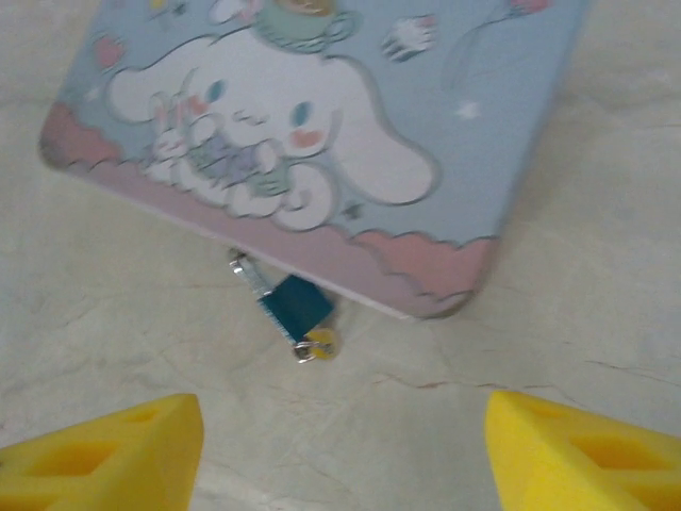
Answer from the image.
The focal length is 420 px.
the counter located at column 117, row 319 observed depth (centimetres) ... 23
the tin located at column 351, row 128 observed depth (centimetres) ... 12
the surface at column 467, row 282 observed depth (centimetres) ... 11
